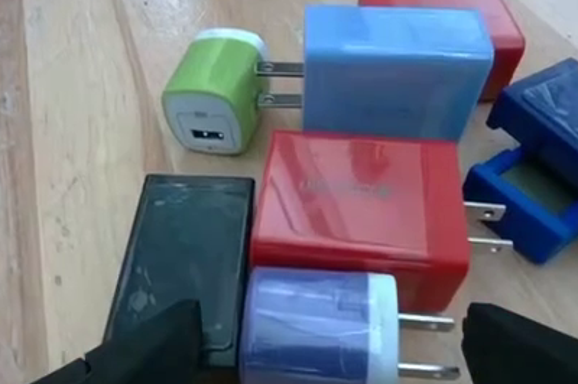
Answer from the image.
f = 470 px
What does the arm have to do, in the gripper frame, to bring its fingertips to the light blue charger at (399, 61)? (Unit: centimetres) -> 2.3 to the right, 5.6 up, 5.0 forward
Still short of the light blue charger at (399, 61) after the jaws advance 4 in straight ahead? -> no
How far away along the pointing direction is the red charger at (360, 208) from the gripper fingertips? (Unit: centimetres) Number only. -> 2.5
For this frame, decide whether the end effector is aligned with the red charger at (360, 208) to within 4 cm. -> yes
